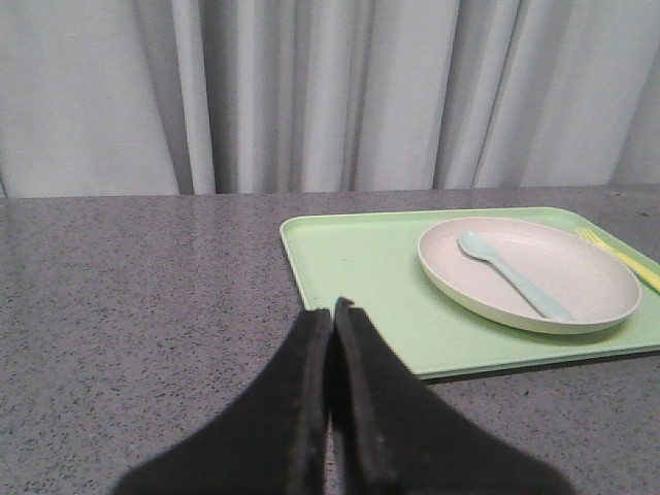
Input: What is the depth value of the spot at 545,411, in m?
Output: 0.350 m, roughly.
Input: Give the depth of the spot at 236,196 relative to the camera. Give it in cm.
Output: Maybe 65.9 cm.
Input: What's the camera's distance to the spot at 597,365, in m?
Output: 0.396 m, roughly.
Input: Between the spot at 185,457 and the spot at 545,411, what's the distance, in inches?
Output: 13.6 in or so.
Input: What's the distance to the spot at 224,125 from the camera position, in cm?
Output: About 65.3 cm from the camera.
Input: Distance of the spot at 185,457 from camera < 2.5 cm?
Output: No
